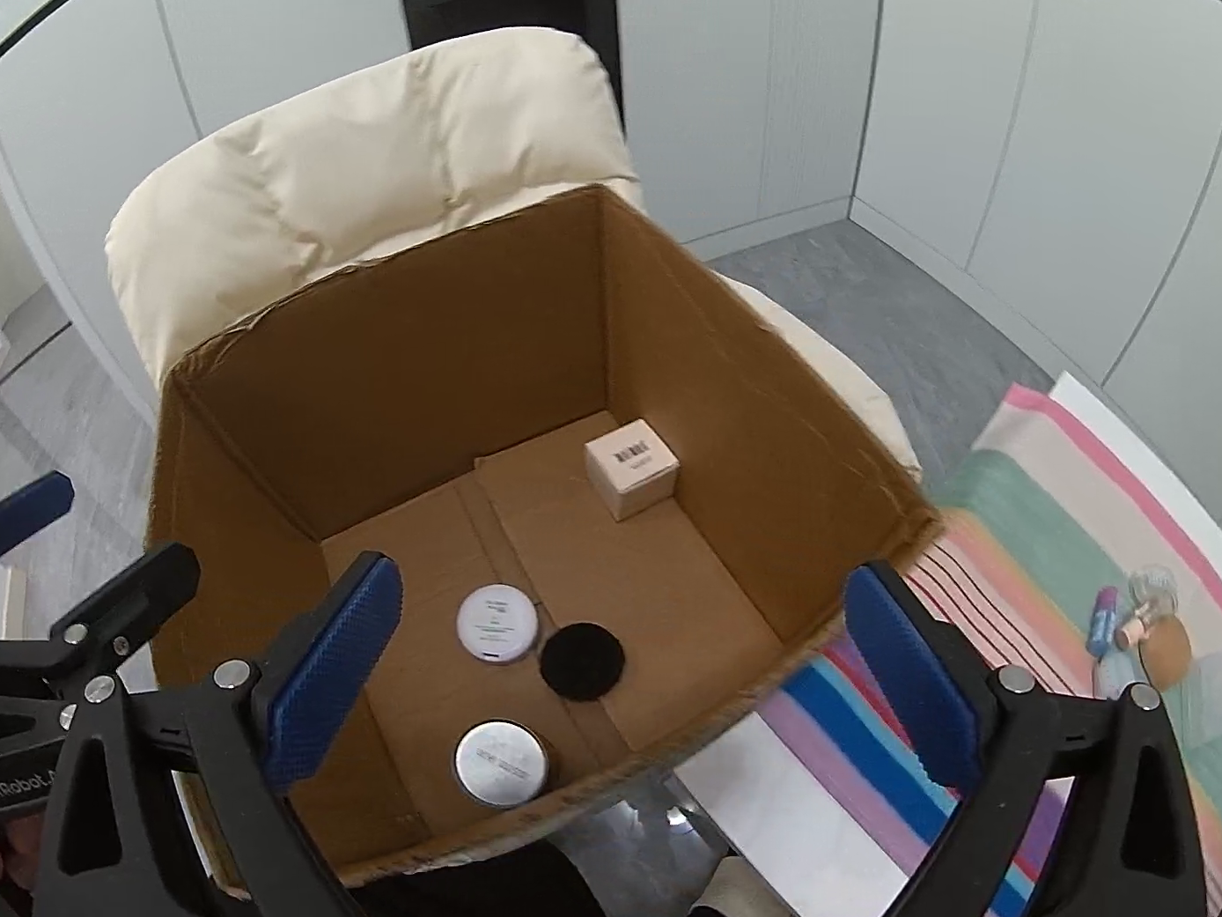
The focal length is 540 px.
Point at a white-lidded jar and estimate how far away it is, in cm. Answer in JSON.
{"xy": [496, 624], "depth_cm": 33.7}
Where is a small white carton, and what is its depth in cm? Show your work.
Position in the image: (631, 468)
Endpoints: (614, 430), (652, 505)
Size in pixels = sqrt((652 - 614)^2 + (505 - 430)^2) = 84 px
Physical size ≈ 6.2 cm
Depth = focal length * physical size / size in pixels = 540 * 6.2 / 84 = 39.9 cm
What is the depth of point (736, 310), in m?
0.249
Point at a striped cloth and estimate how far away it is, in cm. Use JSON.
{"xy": [1058, 556], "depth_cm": 30.7}
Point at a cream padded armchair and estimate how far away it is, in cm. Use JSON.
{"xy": [354, 151], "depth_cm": 40.4}
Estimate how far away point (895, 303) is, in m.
1.207
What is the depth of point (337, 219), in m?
0.420
